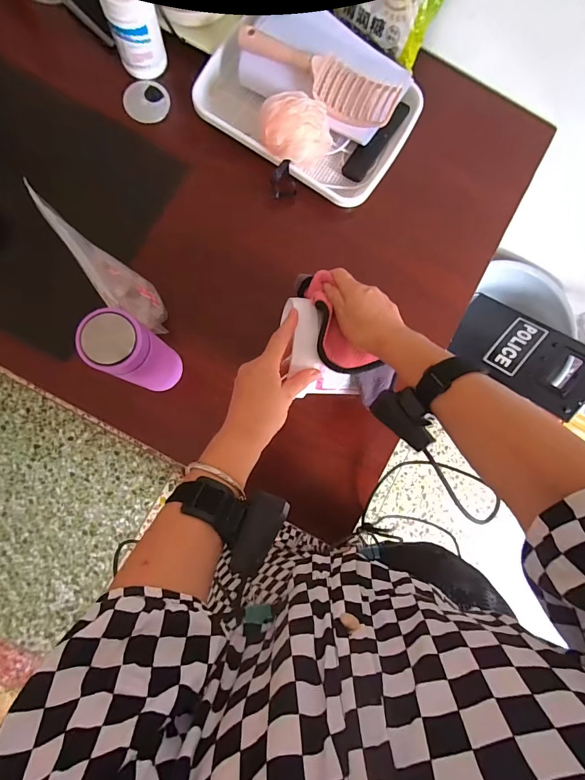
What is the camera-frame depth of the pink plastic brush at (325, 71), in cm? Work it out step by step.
Edge pixels: (238, 44), (392, 113)
True size across the view ≈ 23.7 cm
Apparent size = √((392 − 238)² + (113 − 44)²) = 169 px
Focal length ≈ 380 px
Depth = focal length × true size ÷ apparent size = 380 × 23.7 ÷ 169 = 53.3 cm
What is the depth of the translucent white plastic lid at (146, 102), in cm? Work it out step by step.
Edge pixels: (122, 102), (170, 102)
True size across the view ≈ 7.5 cm
Apparent size = 170 − 122 = 48 px
Depth = focal length × true size ÷ apparent size = 380 × 7.5 ÷ 48 = 59.4 cm
